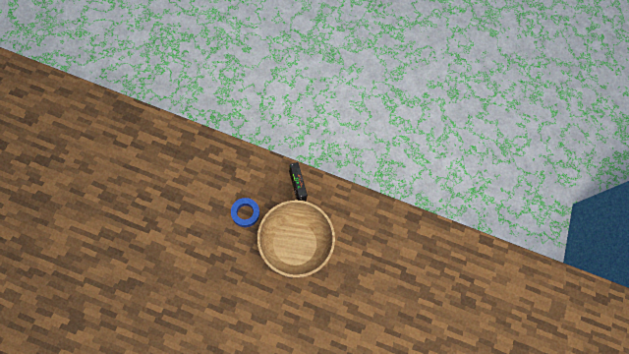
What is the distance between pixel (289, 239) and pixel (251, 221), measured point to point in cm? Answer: 8.0cm
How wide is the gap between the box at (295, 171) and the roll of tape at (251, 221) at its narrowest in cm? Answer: 7.7cm
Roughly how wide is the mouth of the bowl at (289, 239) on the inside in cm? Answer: 13.0cm
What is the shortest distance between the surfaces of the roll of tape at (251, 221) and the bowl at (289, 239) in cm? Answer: 2.4cm
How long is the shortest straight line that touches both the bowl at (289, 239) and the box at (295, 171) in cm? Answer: 1.2cm
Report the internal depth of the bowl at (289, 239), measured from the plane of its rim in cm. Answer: 5.6cm
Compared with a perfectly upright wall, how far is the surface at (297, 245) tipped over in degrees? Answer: 90°
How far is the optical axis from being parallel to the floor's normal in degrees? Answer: 20°
